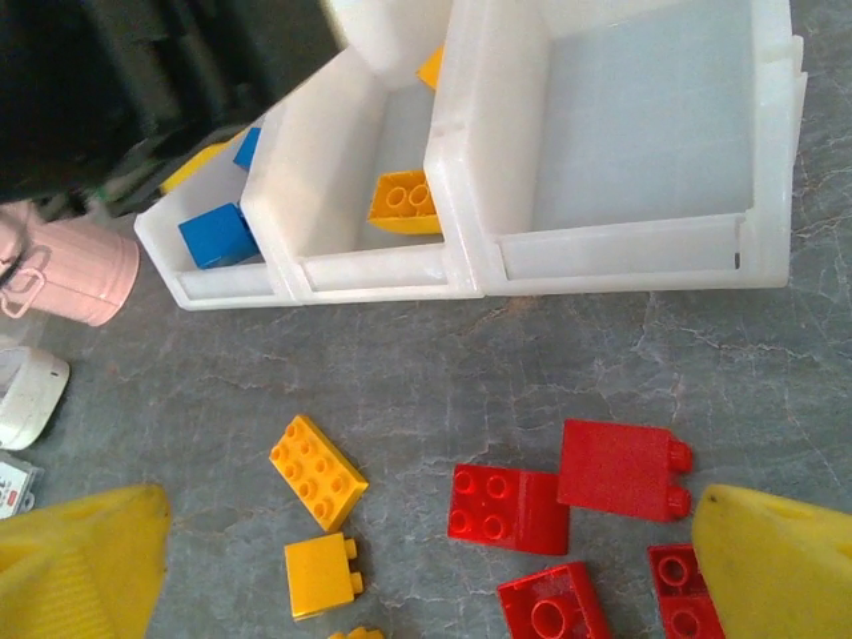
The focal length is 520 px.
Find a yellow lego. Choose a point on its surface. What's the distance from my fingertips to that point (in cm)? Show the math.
Where the fingertips would meet: at (433, 511), depth ≈ 9.3 cm
Yellow lego: at (326, 482), depth ≈ 28.1 cm
Ahead = object depth - fingertip depth = 28.1 - 9.3 = 18.8 cm
Right of the fingertips ≈ -5.7 cm
Down from the fingertips ≈ 5.5 cm
Straight-line distance = √(ahead² + right² + down²) = √(18.8² + (-5.7)² + 5.5²) = 20.4 cm
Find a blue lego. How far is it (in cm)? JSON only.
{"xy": [217, 236], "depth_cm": 34.4}
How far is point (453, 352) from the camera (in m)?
0.278
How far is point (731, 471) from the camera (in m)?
0.196
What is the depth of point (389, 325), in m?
0.306
